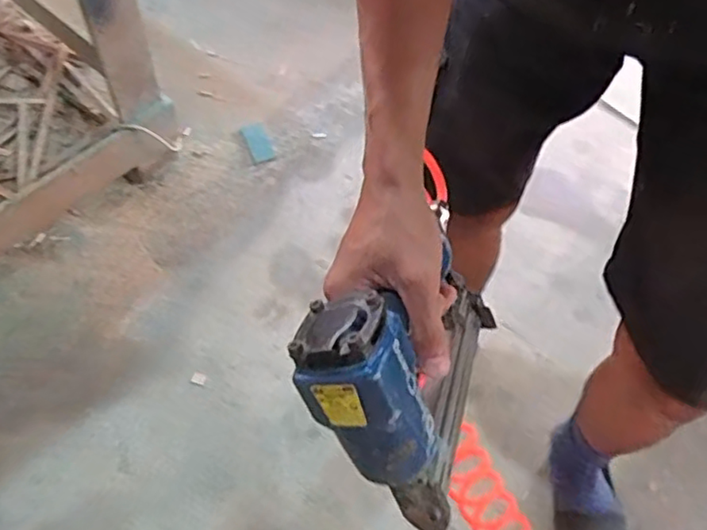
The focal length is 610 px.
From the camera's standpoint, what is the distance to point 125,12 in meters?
1.00

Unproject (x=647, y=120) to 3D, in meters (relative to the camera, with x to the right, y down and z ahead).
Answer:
(0.264, -0.135, 0.569)

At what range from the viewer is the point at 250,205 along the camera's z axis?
134.1 centimetres

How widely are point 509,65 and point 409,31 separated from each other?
0.632ft

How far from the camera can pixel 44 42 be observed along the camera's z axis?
1514 mm

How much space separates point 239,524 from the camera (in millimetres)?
997

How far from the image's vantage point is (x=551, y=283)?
1314mm

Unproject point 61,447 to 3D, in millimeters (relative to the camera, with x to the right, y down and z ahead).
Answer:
(-493, 299, 1044)

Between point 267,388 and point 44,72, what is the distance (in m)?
1.03

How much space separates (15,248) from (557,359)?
3.543ft

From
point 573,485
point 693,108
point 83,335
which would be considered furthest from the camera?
point 83,335

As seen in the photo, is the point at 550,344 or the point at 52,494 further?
the point at 550,344

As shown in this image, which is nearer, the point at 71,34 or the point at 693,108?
the point at 693,108

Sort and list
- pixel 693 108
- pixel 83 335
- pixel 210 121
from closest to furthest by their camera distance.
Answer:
1. pixel 693 108
2. pixel 83 335
3. pixel 210 121

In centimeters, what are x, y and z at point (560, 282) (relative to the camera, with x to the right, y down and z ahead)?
(41.5, 2.5, 131.1)

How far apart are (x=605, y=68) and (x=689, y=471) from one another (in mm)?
796

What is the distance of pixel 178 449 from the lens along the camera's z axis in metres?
1.06

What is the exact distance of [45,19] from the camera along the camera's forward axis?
139.7 centimetres

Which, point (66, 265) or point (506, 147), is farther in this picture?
point (66, 265)

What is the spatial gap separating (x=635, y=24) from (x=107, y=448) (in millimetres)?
987

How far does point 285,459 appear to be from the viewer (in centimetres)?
105.5

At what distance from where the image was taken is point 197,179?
1364mm

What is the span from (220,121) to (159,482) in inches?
31.93
